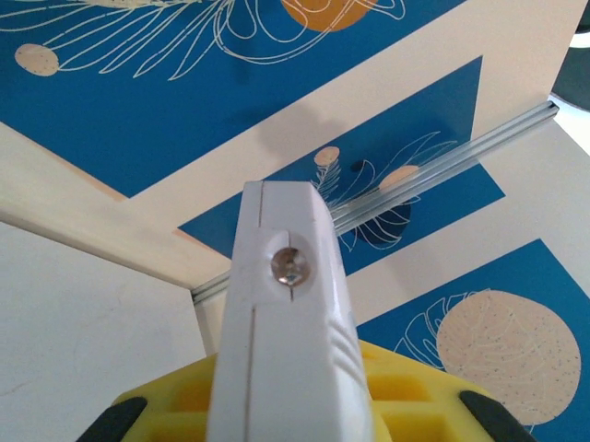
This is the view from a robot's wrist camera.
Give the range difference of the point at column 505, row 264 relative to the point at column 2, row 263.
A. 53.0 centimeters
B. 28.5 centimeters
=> B. 28.5 centimeters
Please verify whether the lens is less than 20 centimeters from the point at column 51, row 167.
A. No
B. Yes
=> A. No
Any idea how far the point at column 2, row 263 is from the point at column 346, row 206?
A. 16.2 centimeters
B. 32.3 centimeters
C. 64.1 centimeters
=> C. 64.1 centimeters
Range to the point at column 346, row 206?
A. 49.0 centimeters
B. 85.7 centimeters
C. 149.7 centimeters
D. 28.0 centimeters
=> B. 85.7 centimeters
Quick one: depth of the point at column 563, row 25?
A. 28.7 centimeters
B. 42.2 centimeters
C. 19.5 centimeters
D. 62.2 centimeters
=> D. 62.2 centimeters
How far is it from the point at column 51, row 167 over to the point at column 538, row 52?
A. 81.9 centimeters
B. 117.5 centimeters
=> A. 81.9 centimeters
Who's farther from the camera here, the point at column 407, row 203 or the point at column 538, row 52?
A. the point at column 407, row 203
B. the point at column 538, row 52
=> A. the point at column 407, row 203
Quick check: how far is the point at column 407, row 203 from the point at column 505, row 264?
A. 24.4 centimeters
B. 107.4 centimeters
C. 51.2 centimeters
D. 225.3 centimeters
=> A. 24.4 centimeters
